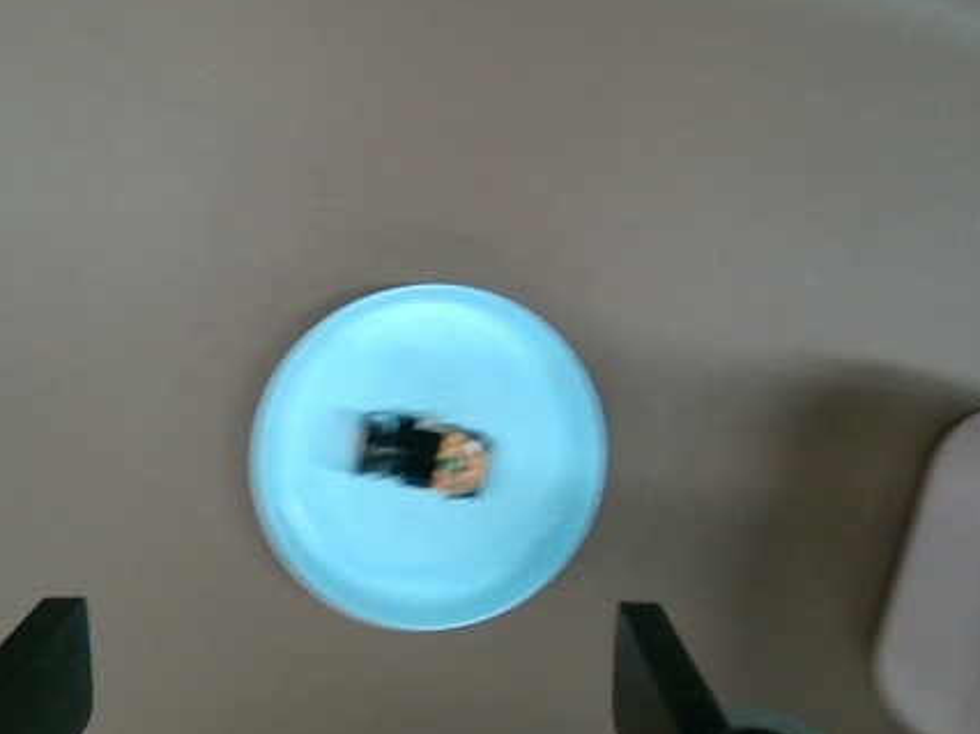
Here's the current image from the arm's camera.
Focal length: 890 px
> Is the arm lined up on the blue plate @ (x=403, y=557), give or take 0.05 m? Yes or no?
No
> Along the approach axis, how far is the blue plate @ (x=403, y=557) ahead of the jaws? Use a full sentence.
In the gripper's forward direction, the gap from the tips to the blue plate @ (x=403, y=557) measures 319 mm.
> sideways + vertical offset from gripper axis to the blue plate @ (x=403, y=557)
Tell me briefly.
Shift 8 mm to the right and 101 mm down.
